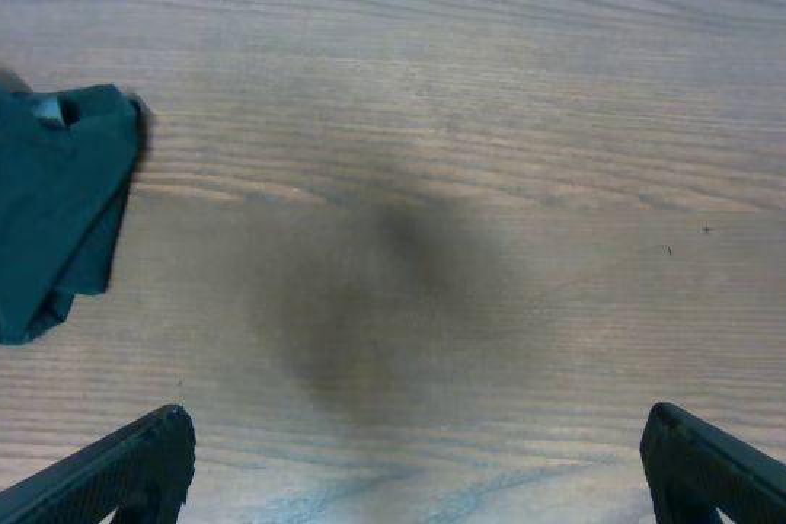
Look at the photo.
**Question:** What is the fingertip distance to the garment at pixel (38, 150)? No need to be exact.
**Answer:** roughly 36 cm

